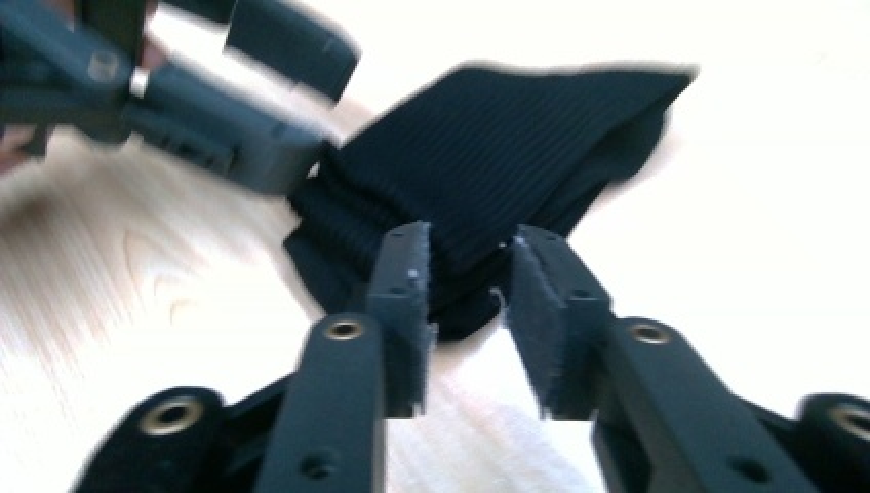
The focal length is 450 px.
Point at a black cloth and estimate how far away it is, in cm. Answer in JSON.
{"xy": [493, 155], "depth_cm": 16.8}
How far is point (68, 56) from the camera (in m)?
0.10
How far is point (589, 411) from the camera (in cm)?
7.7
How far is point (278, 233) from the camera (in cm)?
18.2
